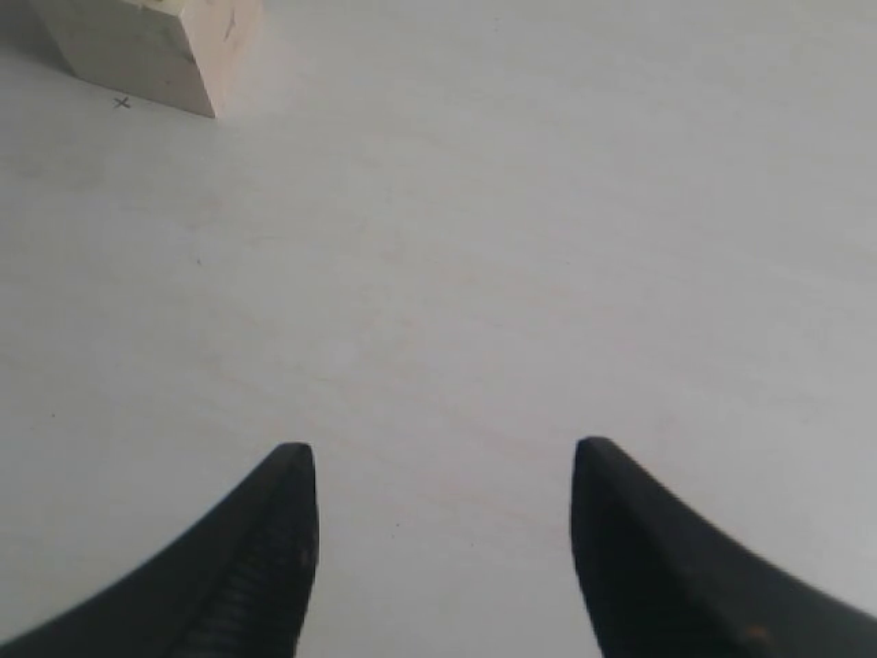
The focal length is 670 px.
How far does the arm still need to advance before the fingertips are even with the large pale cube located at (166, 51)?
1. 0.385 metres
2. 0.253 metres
2. 0.253 metres
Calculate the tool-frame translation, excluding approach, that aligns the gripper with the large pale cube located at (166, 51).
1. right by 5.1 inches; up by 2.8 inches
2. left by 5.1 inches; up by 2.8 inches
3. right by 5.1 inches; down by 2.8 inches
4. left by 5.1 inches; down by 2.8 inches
2. left by 5.1 inches; up by 2.8 inches
